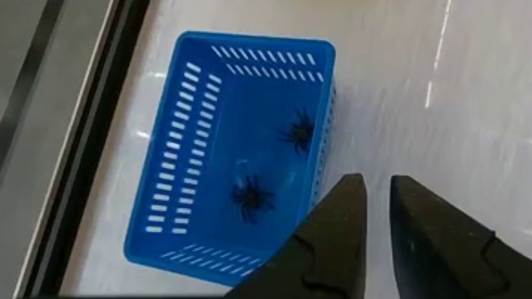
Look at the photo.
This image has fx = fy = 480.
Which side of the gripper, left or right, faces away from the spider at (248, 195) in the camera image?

right

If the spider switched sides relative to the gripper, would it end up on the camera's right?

yes

